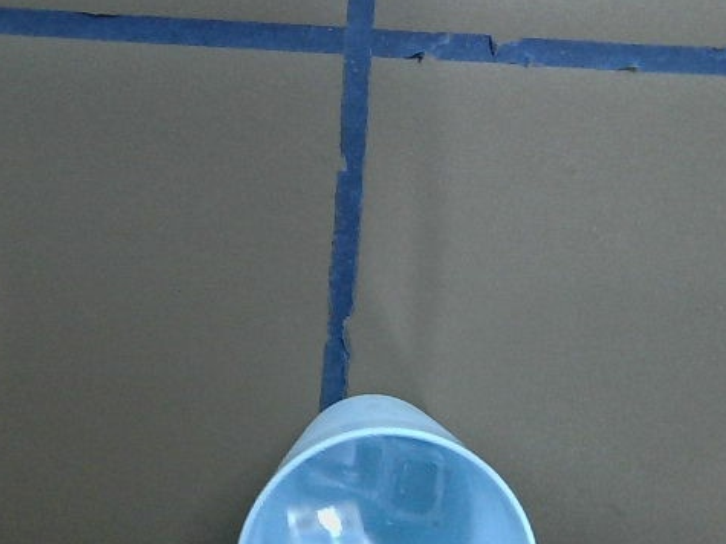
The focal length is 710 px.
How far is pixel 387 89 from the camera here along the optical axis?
0.254 m

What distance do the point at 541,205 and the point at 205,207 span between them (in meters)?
0.122

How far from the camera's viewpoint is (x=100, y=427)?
259 mm

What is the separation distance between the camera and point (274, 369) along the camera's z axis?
0.260 m

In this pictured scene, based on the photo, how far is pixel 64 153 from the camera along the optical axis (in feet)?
0.830

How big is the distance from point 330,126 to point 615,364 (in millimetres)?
135

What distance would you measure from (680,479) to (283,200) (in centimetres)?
17.7

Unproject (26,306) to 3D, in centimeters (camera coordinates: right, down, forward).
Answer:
(-12.4, 1.3, 25.6)

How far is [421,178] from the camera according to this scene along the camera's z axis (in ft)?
0.841

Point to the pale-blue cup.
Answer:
(388, 527)

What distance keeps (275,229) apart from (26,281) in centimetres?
9.4

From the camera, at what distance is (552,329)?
261mm

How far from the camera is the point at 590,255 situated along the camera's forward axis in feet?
0.851

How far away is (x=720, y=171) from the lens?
0.848 ft

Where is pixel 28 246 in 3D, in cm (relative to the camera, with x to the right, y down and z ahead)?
(-12.3, -0.9, 25.5)
